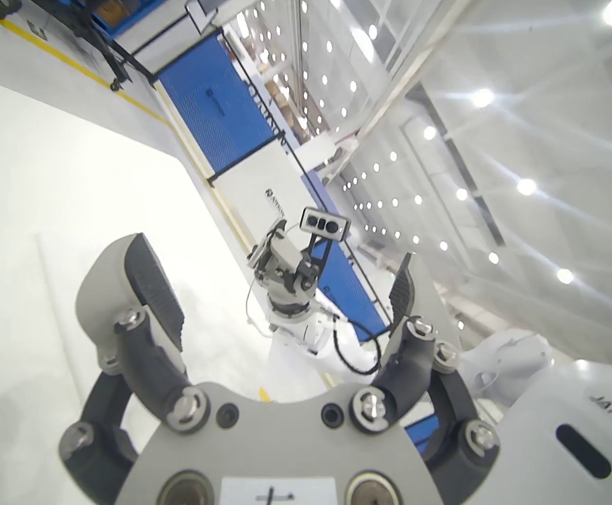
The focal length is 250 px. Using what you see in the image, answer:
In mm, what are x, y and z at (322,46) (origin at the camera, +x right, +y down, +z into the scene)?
(355, -4191, 4827)

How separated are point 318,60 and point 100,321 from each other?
6.668 metres

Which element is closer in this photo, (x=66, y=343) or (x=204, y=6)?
(x=66, y=343)

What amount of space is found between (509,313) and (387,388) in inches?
265.76

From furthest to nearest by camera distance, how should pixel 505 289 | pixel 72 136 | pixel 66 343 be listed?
1. pixel 505 289
2. pixel 72 136
3. pixel 66 343

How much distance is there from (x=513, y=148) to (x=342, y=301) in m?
3.355

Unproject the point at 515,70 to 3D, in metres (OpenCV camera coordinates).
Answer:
(2.723, -2.343, 3.093)

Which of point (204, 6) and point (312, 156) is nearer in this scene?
point (204, 6)

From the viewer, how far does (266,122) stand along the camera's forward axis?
2.831 m

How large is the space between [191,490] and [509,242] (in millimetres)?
5758

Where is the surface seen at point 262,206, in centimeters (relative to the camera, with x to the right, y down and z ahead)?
(-54.2, -56.6, 305.0)

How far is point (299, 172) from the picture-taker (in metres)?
3.052

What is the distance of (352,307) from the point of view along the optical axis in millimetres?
3370

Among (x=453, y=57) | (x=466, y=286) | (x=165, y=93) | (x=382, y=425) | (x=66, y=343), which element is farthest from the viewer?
(x=466, y=286)

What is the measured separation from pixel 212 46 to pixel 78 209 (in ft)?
11.161

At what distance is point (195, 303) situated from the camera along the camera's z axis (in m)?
0.428

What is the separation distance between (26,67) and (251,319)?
1.767 metres

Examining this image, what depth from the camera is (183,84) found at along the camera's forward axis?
2702 millimetres

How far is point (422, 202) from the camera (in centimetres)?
578.8

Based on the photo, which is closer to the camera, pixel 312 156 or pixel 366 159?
pixel 312 156

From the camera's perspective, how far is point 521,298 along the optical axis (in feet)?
16.060

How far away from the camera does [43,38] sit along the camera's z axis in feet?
3.921

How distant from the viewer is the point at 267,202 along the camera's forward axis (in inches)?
119.48
